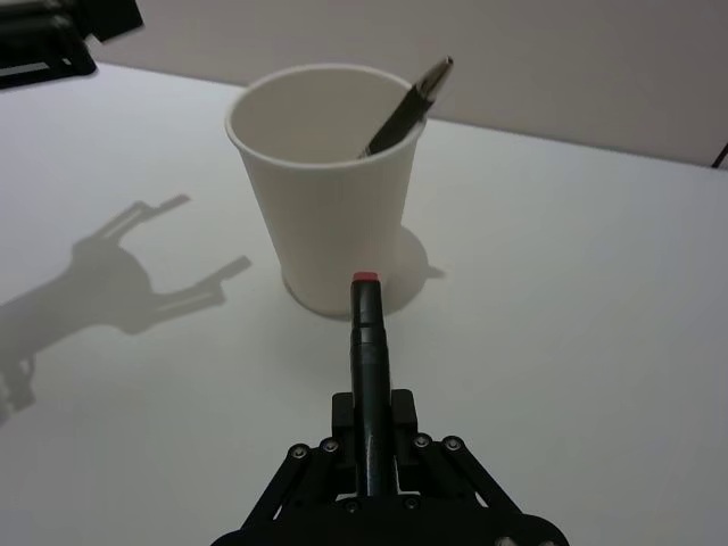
Q1. which is nearer, the dark pen seen at (406, 108) or the spot at pixel (209, 374)
A. the spot at pixel (209, 374)
B. the dark pen seen at (406, 108)
A1. B. the dark pen seen at (406, 108)

Q2. What's the distance from my viewpoint to the spot at pixel (656, 377)?
A. 24.1 cm
B. 13.4 cm
C. 7.5 cm
D. 4.2 cm
A2. A. 24.1 cm

Q3. Please report the distance between the lens and the spot at pixel (405, 66).
A. 37.9 cm
B. 59.7 cm
A3. A. 37.9 cm

Q4. Tell me the distance from the viewpoint to the spot at pixel (581, 429).
A. 194.2 cm
B. 45.6 cm
C. 94.1 cm
D. 22.1 cm
A4. D. 22.1 cm

Q5. Give me the range from the camera to the spot at pixel (457, 271).
A. 11.1 cm
B. 6.9 cm
C. 17.9 cm
D. 28.9 cm
A5. D. 28.9 cm

Q6. Tell me the distance from the viewpoint to the spot at pixel (178, 61).
A. 29.5 cm
B. 45.1 cm
C. 19.2 cm
D. 69.2 cm
A6. B. 45.1 cm

Q7. Depth of the spot at pixel (425, 258) from the viewer?
A. 18.6 cm
B. 47.2 cm
C. 29.6 cm
A7. C. 29.6 cm

Q8. Checking: how far is the dark pen seen at (406, 108) from the spot at pixel (178, 61)?
A. 73.1 cm
B. 36.9 cm
C. 52.0 cm
A8. B. 36.9 cm

